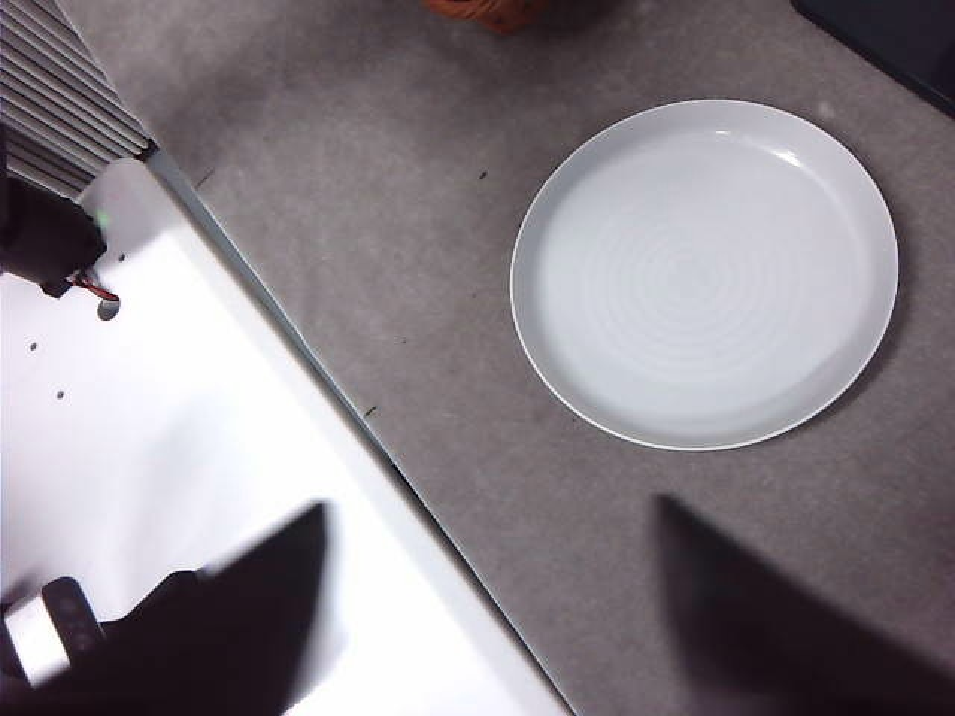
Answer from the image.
Fingertips to the plate at pixel (705, 267): how far?
[a] 382 millimetres [b] 182 millimetres [c] 264 millimetres [d] 552 millimetres
Answer:
[c]
